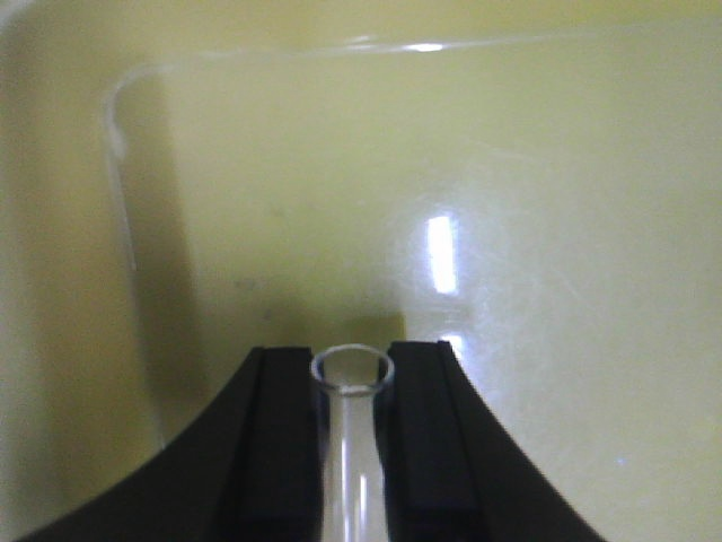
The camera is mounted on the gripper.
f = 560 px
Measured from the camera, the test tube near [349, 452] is 12.5 centimeters away.
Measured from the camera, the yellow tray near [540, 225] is 14.4 centimeters away.
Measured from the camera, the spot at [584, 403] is 14.9 centimeters away.
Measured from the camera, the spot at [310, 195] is 13.6 centimeters away.
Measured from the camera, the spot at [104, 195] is 12.6 centimeters away.
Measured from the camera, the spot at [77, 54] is 11.0 centimeters away.
